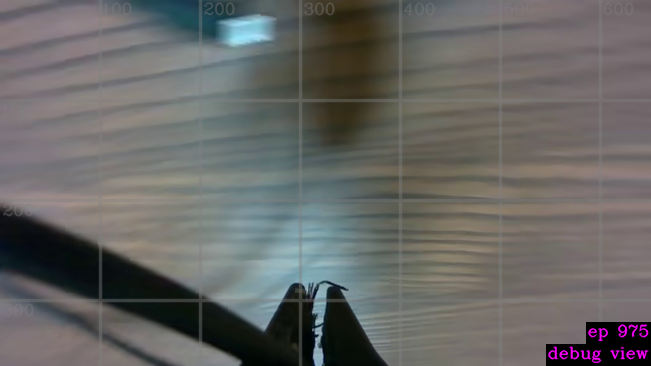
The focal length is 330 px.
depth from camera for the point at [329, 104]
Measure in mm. 117 millimeters
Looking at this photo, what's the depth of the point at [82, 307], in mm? 167 millimeters
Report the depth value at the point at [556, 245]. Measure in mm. 149 millimeters
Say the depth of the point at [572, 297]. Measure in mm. 166 millimeters
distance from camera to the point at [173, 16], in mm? 103 millimeters
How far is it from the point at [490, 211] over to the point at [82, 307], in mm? 203 millimeters
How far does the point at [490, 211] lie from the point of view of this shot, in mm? 140 millimeters
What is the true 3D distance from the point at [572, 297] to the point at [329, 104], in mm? 159 millimeters
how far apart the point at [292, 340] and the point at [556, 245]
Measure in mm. 142 millimeters
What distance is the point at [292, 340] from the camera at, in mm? 62 millimeters
